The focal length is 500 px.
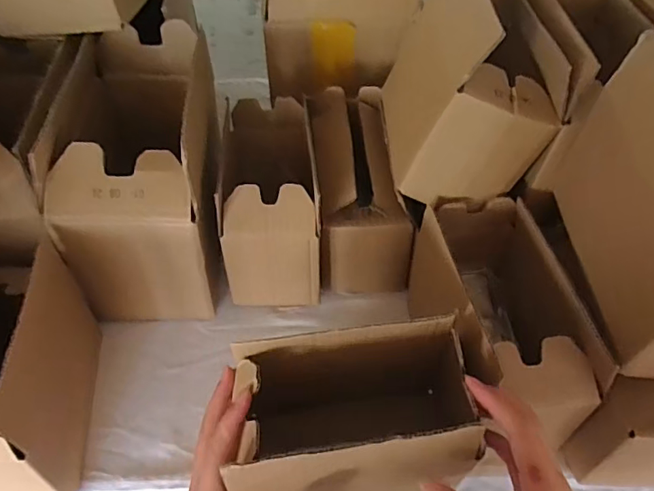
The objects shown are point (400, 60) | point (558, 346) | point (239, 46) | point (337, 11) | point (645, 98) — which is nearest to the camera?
point (645, 98)

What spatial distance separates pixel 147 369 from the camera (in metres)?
0.510

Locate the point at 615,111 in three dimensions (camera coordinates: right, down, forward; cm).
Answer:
(19.8, -9.2, 35.1)

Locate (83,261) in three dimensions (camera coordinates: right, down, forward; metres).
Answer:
(-0.231, 0.015, 0.474)

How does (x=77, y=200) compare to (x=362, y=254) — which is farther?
(x=362, y=254)

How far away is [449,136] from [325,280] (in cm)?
21.8

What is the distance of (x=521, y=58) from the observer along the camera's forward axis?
46.5 centimetres

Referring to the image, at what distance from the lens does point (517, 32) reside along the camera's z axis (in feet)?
1.539

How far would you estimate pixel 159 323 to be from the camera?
21.71 inches

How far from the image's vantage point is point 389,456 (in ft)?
1.088

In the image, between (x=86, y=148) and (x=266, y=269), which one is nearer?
(x=86, y=148)

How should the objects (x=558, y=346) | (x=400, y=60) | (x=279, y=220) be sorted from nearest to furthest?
(x=558, y=346)
(x=279, y=220)
(x=400, y=60)

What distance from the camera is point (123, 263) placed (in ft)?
1.558

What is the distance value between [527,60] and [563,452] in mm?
355

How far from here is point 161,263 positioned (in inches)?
18.75

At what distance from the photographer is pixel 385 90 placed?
0.563 meters

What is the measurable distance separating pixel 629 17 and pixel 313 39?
328 millimetres

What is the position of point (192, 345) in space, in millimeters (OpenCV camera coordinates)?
(-144, 107, 537)

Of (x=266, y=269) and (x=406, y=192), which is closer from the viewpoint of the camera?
(x=406, y=192)

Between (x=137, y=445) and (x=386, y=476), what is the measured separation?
25.1 centimetres

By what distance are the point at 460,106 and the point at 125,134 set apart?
0.417m

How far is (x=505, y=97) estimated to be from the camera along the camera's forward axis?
403mm

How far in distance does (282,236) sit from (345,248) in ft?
0.231
